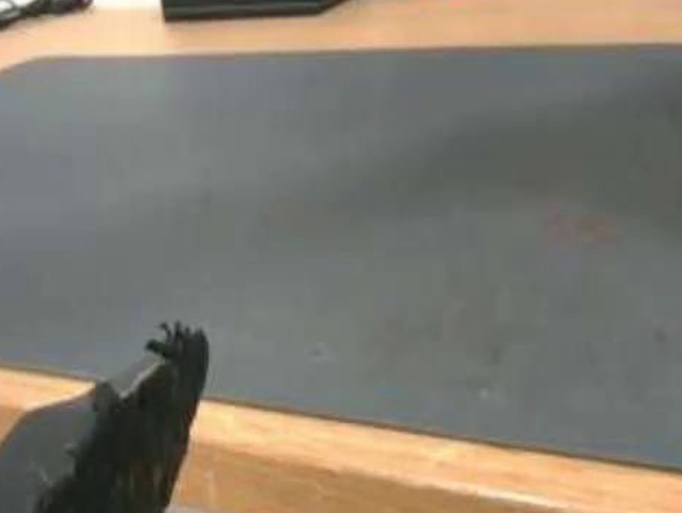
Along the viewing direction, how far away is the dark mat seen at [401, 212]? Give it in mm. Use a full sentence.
Seen from the camera, the dark mat seen at [401, 212] lies at a depth of 367 mm.
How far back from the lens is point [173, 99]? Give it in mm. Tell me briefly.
The distance from the camera to point [173, 99] is 596 mm.
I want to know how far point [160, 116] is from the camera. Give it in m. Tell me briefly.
Measured from the camera, point [160, 116] is 0.564 m away.
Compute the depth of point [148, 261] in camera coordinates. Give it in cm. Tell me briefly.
Point [148, 261] has a depth from the camera of 37.0 cm.
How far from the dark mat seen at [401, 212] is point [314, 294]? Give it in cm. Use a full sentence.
The distance of point [314, 294] from the dark mat seen at [401, 212] is about 7.2 cm.
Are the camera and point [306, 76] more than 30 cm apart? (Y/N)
Y
